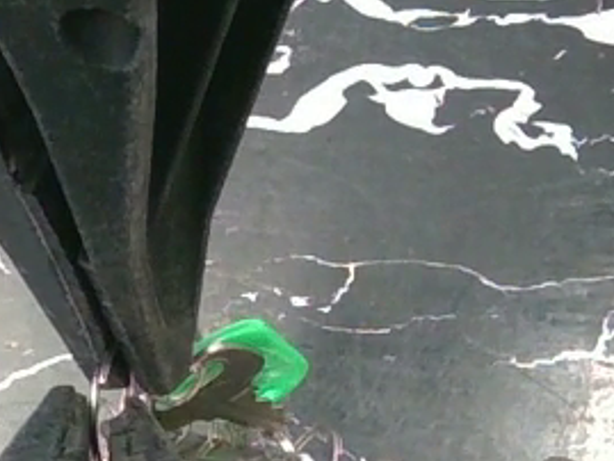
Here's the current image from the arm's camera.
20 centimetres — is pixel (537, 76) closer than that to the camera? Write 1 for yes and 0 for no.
0

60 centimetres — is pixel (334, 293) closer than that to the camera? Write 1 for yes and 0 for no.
1

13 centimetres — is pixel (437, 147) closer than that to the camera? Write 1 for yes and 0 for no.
0

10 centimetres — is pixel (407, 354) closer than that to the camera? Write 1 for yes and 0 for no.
0

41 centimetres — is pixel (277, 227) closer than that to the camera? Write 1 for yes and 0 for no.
1

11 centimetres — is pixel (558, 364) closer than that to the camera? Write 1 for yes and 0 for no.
0

